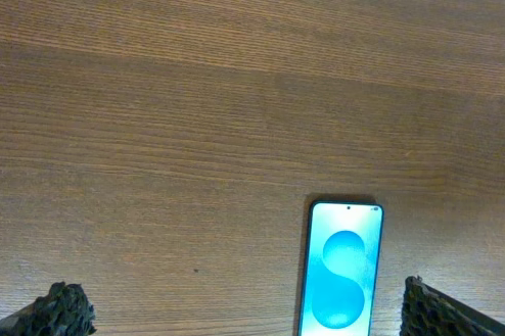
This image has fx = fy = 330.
How far must the end effector move forward until its tips are level with the phone at [343, 238]?
For the fingertips to be even with the phone at [343, 238], the arm must advance 199 millimetres.

Which way must you shift to be aligned with the phone at [343, 238]: left or right?
For alignment with the phone at [343, 238], the direction of travel is right.

